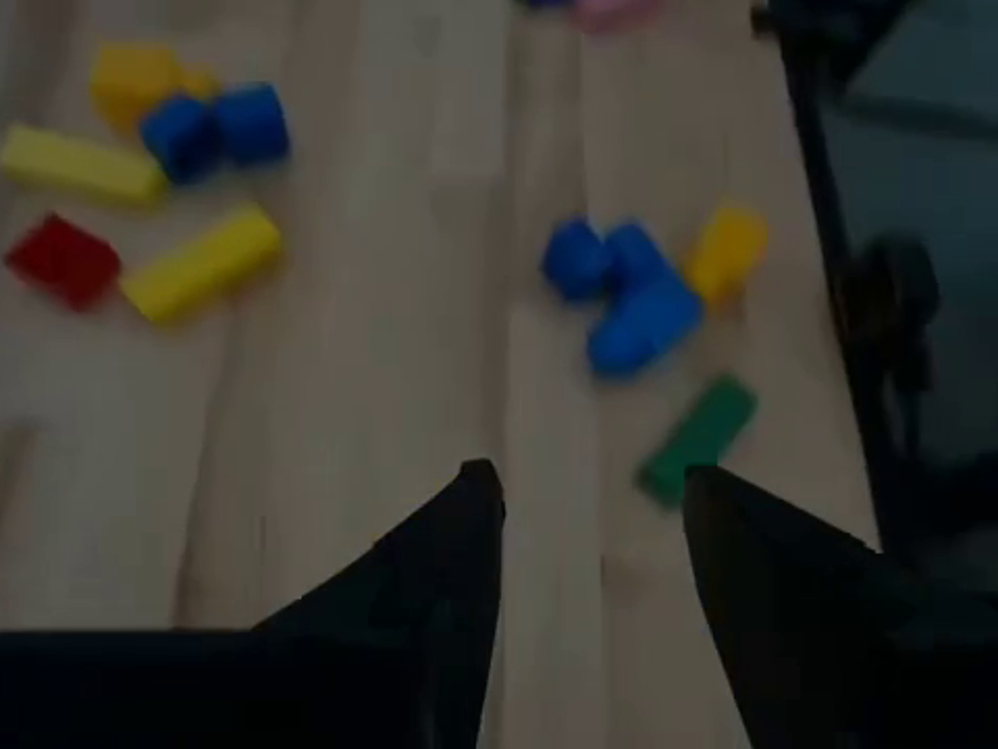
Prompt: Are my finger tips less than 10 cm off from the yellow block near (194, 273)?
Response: nope

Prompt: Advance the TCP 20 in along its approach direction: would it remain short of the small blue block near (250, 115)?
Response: nope

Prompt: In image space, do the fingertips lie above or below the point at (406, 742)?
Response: The fingertips appear above the point at (406, 742) in the photo.

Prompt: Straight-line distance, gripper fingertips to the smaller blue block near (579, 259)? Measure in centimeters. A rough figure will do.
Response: Around 25 cm to the smaller blue block near (579, 259).

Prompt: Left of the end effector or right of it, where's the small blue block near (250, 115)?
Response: For the small blue block near (250, 115), it's left.

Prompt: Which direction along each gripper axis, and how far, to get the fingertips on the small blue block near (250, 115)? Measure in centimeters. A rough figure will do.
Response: The hand-frame displacement from the fingertips to the small blue block near (250, 115) is 16 cm to the left, 7 cm up and 27 cm forward.

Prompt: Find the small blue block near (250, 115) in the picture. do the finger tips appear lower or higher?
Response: The finger tips are lower in the picture.

